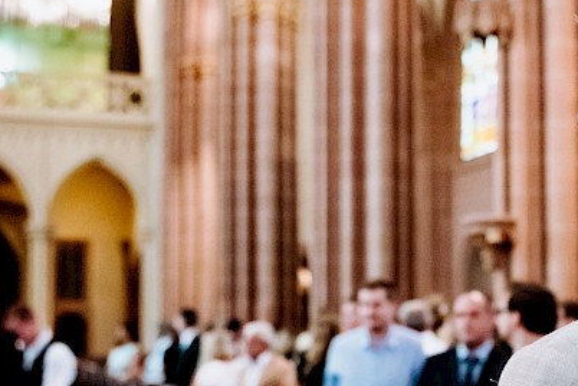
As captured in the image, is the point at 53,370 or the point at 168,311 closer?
the point at 53,370

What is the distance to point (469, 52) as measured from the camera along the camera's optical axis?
902 inches

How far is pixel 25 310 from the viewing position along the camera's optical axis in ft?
25.4

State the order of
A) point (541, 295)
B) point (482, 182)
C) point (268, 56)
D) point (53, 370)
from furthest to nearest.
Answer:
point (482, 182) → point (268, 56) → point (53, 370) → point (541, 295)

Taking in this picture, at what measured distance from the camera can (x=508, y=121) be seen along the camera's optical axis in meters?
8.96

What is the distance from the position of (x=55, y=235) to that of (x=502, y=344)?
78.3ft

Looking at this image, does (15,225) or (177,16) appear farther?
(15,225)

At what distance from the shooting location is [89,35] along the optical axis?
25281 millimetres

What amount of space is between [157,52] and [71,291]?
6.04 m

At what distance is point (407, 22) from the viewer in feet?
43.9

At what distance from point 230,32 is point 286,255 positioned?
3.74 meters

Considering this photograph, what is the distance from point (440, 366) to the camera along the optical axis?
5360 millimetres

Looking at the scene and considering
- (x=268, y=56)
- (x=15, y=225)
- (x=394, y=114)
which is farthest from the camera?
(x=15, y=225)

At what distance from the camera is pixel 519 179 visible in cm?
888

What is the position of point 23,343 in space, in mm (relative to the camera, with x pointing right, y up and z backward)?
(-1750, -1004, -7972)

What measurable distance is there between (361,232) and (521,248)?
14.8 ft

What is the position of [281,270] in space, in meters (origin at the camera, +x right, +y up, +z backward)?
(-0.11, -1.15, -17.50)

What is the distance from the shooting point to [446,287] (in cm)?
2387

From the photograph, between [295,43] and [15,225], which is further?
[15,225]

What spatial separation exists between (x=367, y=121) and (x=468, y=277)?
10.2 metres

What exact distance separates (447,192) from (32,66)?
899 cm

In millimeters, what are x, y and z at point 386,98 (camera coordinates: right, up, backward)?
(1087, 1051, -13102)

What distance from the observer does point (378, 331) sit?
620 centimetres
